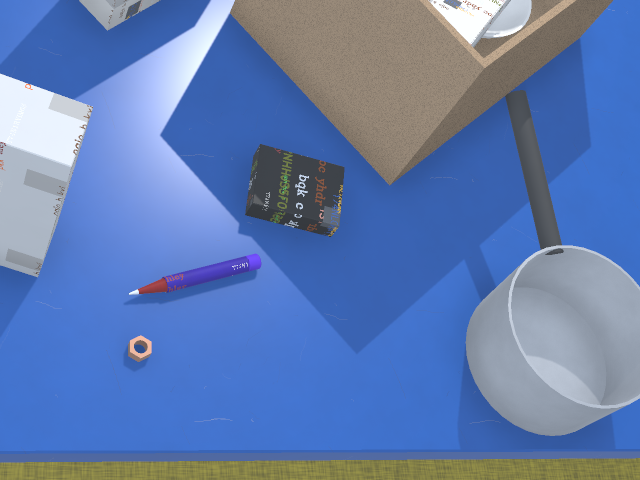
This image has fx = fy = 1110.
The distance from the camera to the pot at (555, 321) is 1174 mm.
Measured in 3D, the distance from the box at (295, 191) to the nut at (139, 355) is 235 mm.
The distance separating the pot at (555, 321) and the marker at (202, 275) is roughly 387 mm.
